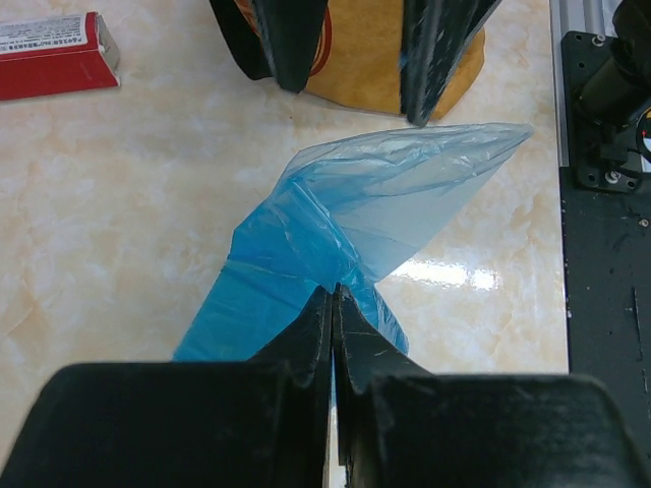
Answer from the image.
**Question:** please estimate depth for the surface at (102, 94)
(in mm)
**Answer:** About 385 millimetres.

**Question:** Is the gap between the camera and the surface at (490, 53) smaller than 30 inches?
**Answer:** yes

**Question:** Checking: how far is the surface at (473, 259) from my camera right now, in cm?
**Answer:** It's roughly 36.3 centimetres from the lens.

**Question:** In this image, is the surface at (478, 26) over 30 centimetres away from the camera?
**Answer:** no

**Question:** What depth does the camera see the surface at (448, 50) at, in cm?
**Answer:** Close to 10.7 centimetres.

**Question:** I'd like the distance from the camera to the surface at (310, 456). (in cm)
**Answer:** Depth: 6.4 centimetres.

